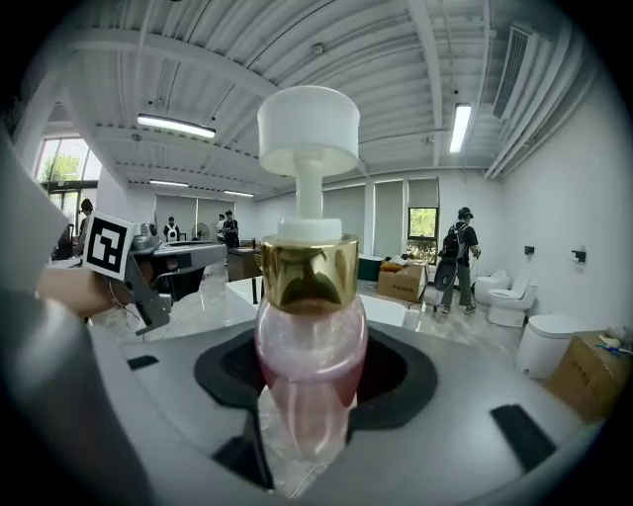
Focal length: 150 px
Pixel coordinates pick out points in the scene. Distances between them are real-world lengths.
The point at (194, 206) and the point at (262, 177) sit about 11.6 feet from each other.
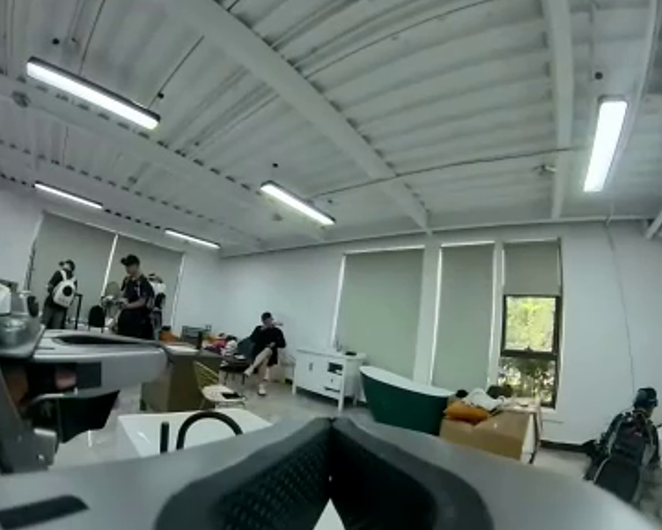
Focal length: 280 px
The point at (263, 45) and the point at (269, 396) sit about 13.5 feet from each other.
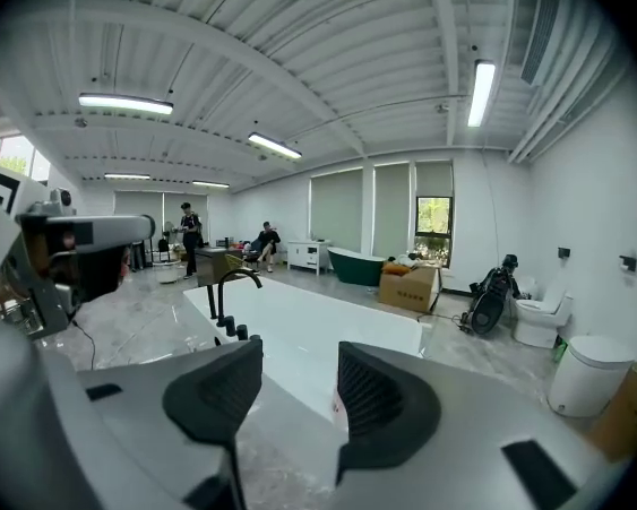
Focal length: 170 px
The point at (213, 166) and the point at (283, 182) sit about 6.6 feet from each other.
